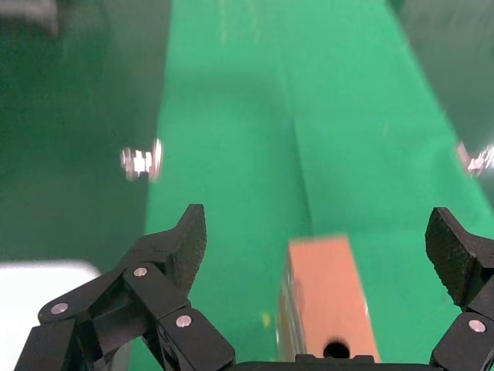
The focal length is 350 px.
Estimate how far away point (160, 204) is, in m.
0.576
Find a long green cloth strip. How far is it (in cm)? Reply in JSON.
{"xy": [307, 136], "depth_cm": 67.2}
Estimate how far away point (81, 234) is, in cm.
55.5
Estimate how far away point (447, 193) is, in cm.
61.5
